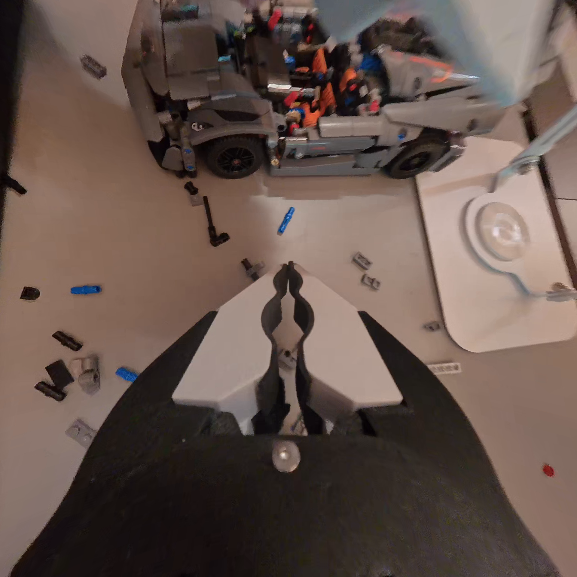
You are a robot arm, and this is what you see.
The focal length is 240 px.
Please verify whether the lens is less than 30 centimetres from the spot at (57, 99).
yep
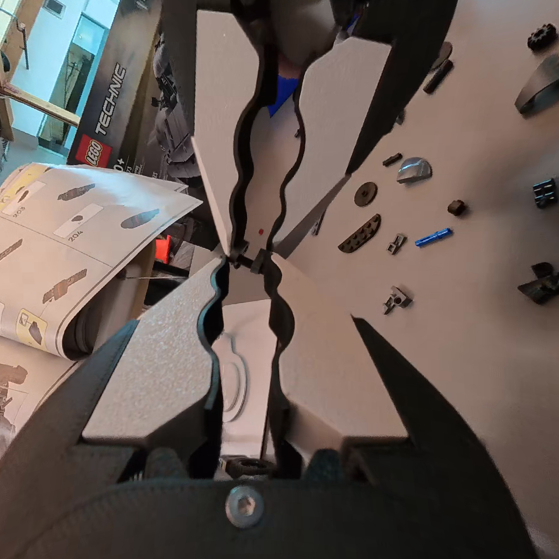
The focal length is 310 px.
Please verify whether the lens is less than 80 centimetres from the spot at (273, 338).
yep
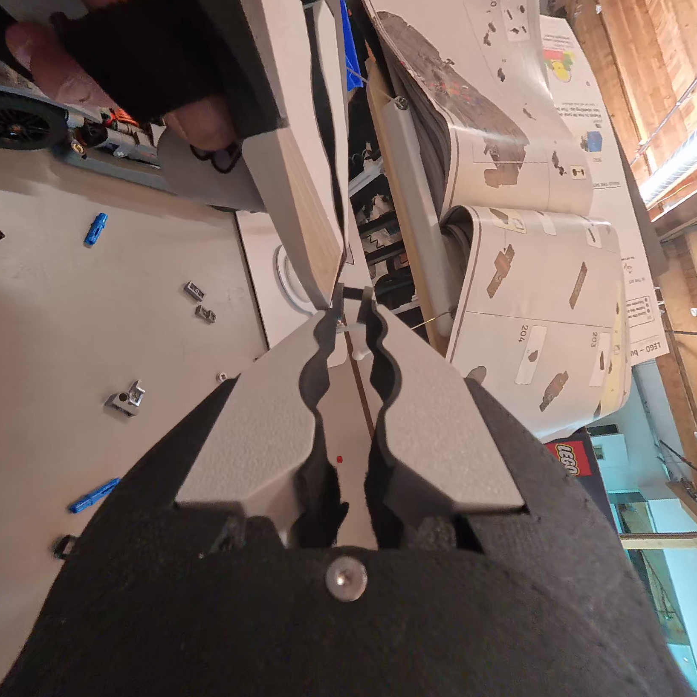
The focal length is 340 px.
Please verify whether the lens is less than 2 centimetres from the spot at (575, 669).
nope
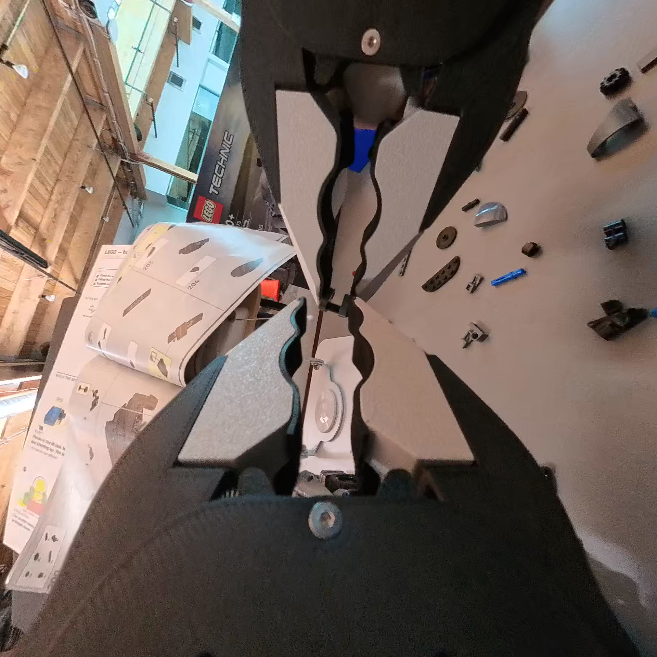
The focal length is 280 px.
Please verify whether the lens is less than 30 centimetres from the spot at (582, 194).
yep
